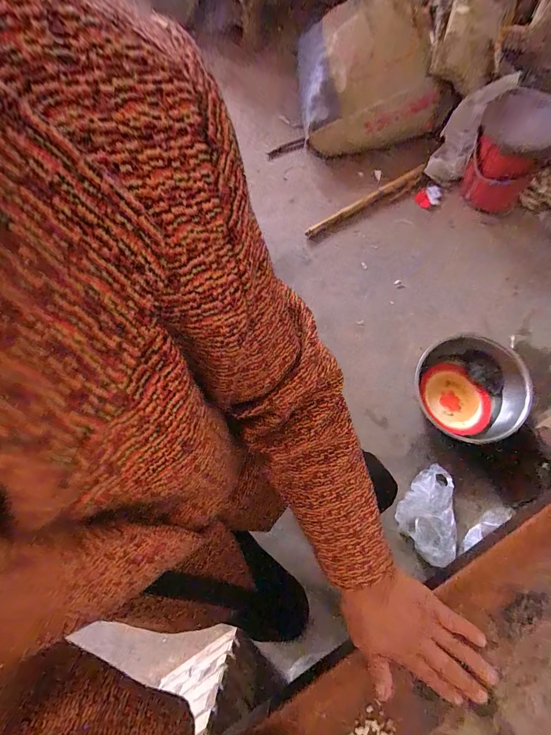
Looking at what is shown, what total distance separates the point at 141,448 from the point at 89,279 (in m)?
0.08

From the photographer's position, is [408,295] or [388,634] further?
[408,295]

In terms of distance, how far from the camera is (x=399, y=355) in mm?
1051

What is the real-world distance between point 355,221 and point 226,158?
3.753 feet

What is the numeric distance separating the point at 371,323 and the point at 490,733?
97.9 centimetres

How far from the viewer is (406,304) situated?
3.661 ft

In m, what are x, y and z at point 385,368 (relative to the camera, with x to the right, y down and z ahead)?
(0.349, 0.022, 1.044)

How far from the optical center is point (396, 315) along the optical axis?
1103 millimetres

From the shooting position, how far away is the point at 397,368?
3.401ft

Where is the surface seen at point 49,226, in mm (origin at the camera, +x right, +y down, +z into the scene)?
(-74, -43, 124)

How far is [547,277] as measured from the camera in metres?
1.13

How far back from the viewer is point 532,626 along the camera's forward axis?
0.29m

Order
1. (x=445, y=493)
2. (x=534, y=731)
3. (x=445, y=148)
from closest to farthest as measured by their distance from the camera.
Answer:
(x=534, y=731), (x=445, y=493), (x=445, y=148)

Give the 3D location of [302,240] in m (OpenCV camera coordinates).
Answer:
(0.096, -0.396, 1.205)

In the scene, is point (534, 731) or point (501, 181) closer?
point (534, 731)

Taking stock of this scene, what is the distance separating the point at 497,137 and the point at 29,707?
156.9 centimetres

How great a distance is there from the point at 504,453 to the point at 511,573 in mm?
657

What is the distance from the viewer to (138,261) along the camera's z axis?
0.442ft

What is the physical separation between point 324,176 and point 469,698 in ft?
4.46

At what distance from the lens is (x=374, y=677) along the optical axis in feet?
0.89

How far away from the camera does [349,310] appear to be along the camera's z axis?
1119 millimetres

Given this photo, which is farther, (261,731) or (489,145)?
(489,145)

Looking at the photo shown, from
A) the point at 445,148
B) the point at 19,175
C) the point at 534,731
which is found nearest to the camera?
the point at 19,175
